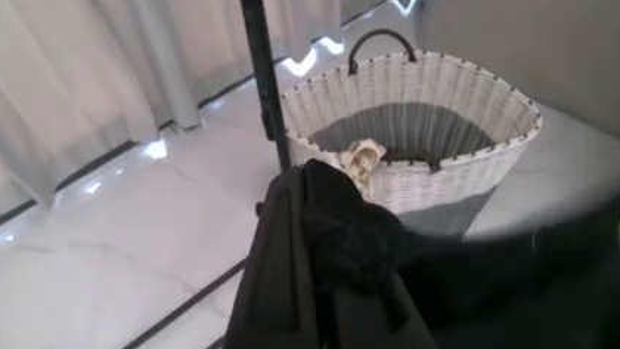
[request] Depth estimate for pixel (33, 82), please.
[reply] 132.2 cm
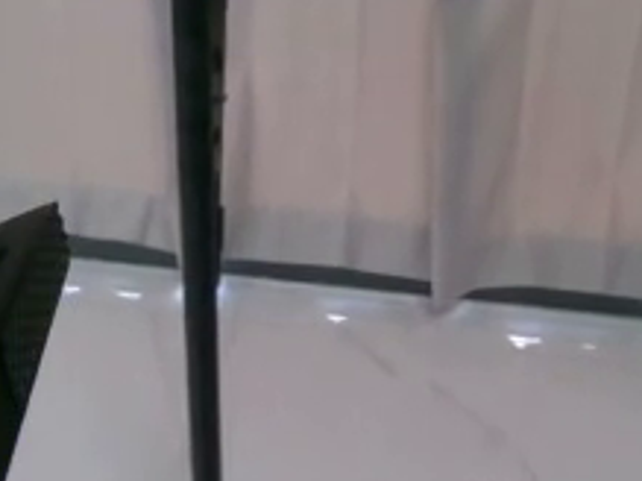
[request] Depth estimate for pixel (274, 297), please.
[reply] 152.8 cm
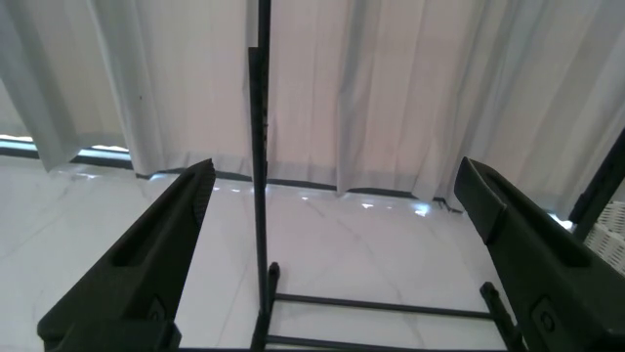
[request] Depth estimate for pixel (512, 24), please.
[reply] 109.1 cm
